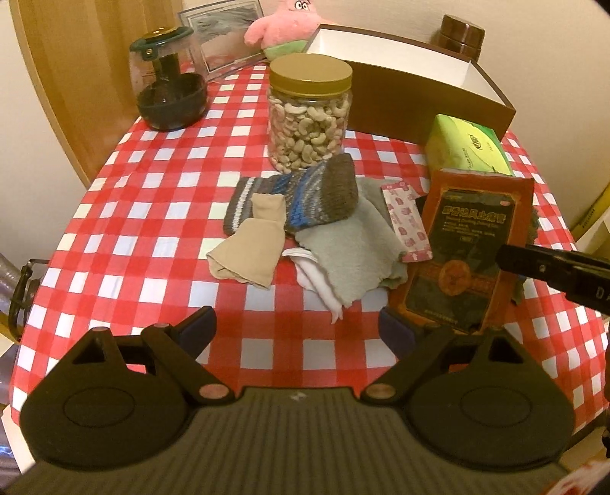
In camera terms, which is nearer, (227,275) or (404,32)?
(227,275)

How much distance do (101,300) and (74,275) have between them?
2.41 inches

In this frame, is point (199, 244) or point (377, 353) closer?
point (377, 353)

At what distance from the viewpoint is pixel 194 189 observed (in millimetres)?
347

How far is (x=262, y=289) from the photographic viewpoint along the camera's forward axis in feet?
0.88

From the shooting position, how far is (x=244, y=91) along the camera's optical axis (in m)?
0.50

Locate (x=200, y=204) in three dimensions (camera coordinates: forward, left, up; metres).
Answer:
(0.333, 0.120, 0.045)

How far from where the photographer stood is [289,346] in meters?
0.24

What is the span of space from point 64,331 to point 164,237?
0.545 feet

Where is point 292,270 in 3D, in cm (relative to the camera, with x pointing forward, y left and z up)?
(28.2, 0.6, -2.9)

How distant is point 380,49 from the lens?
0.49 m

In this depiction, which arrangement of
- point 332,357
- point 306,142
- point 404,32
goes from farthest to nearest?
point 404,32, point 306,142, point 332,357

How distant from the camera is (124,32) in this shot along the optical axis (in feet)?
1.09

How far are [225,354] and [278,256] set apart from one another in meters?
0.10

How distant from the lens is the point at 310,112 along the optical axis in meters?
0.28

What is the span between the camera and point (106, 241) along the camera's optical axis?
292mm

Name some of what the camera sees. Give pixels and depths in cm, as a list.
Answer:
- red-checked bench [152,198]: 33.6 cm

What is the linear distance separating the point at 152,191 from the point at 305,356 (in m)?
0.28
